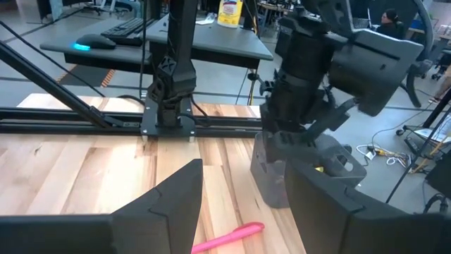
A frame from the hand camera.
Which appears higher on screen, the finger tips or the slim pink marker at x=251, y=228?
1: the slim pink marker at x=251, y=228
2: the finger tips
2
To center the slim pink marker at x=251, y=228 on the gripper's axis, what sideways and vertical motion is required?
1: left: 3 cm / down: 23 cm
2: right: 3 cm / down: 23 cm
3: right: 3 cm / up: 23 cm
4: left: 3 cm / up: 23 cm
2
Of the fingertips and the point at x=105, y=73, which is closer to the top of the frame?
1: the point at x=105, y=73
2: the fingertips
1
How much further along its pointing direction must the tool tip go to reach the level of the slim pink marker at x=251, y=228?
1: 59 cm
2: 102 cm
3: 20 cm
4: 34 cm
3
